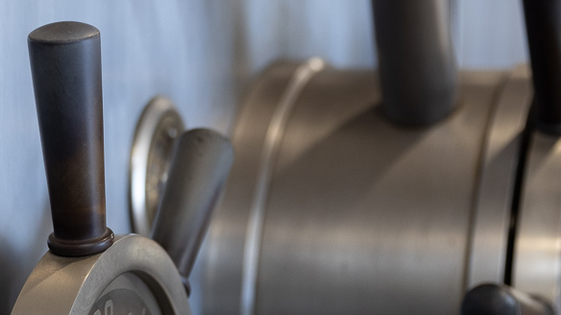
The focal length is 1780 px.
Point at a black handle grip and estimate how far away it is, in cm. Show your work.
Location: (73, 133)
Edges: (63, 22), (82, 255)
Size in pixels = √((82 - 63)² + (255 - 22)²) = 234 px
Actual size ≈ 10.5 cm
Distance from the camera = focal length × actual size / size in pixels = 1780 × 10.5 / 234 = 79.9 cm
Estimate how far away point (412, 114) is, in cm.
117.4
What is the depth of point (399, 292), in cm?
112.2
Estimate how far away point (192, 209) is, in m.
0.954
